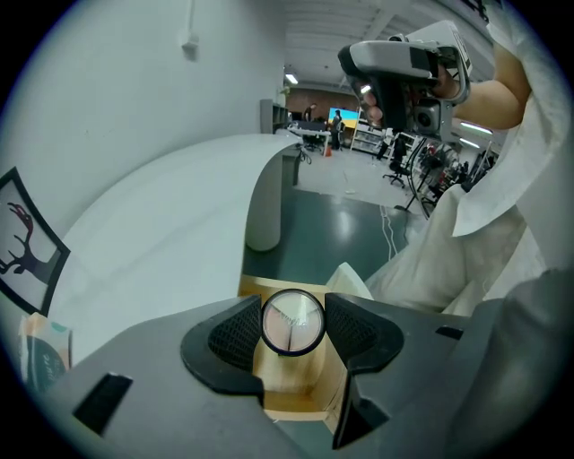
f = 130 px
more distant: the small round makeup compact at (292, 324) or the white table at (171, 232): the white table
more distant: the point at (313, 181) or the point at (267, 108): the point at (313, 181)
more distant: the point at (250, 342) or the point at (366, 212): the point at (366, 212)
